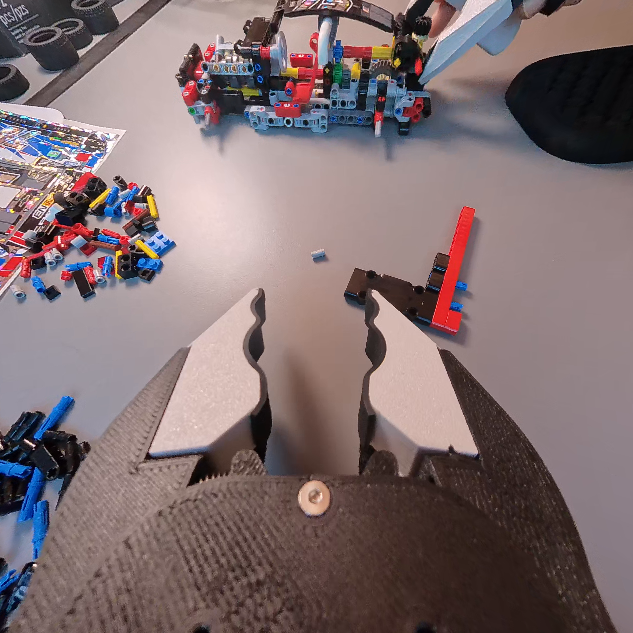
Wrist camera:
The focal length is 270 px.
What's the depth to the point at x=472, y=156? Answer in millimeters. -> Roughly 227 millimeters.
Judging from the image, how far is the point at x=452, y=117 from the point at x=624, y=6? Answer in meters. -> ~0.303 meters
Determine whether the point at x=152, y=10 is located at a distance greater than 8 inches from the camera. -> yes
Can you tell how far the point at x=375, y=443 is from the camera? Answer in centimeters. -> Around 7.3 centimeters.
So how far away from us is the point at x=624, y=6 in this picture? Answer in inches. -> 12.3 inches.
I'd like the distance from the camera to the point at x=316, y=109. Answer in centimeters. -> It's 23.4 centimeters away.
